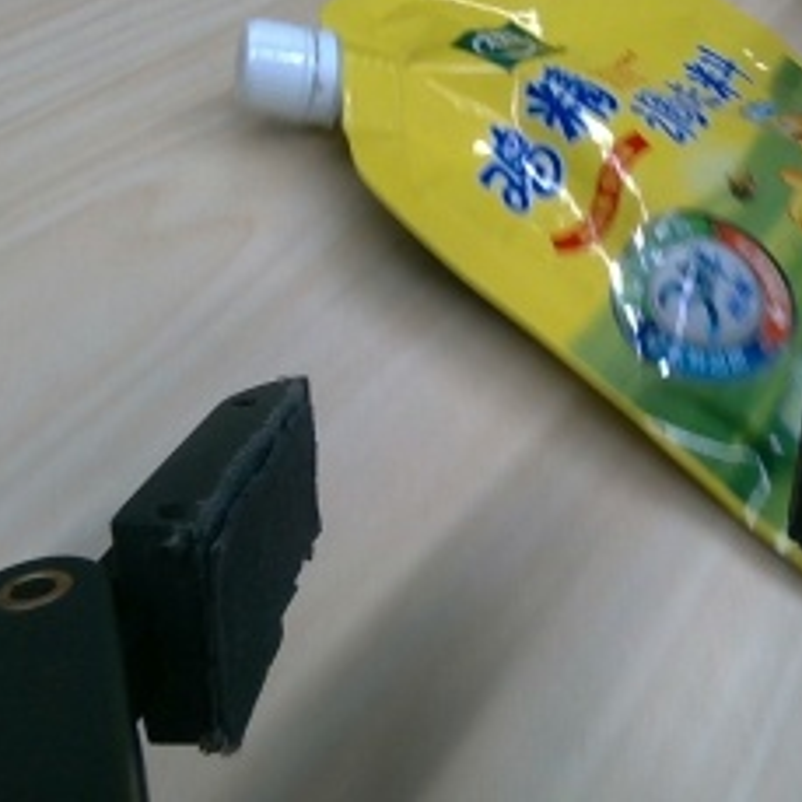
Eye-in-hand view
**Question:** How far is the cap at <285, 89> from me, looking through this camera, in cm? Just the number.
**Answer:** 17.9

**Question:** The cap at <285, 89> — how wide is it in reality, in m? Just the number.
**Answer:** 0.022

